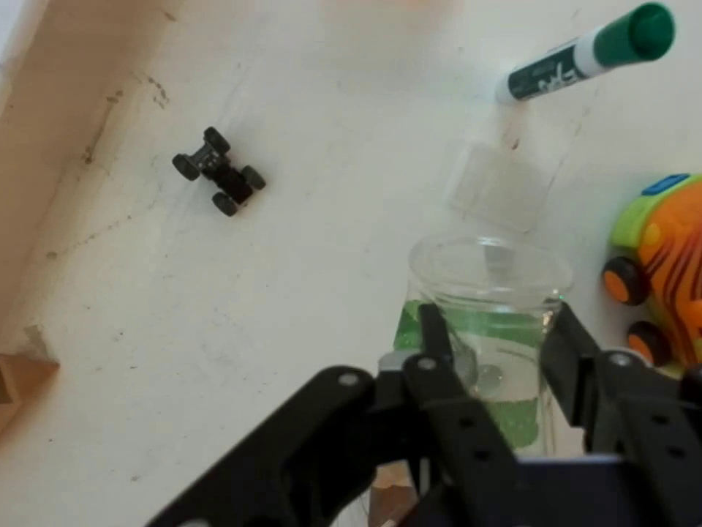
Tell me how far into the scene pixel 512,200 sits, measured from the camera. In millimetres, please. 292mm
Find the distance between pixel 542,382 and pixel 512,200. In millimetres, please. 149mm
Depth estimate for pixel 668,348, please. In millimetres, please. 290mm
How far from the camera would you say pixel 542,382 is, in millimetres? 166mm
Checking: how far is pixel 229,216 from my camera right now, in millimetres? 270mm
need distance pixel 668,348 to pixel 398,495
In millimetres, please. 174mm
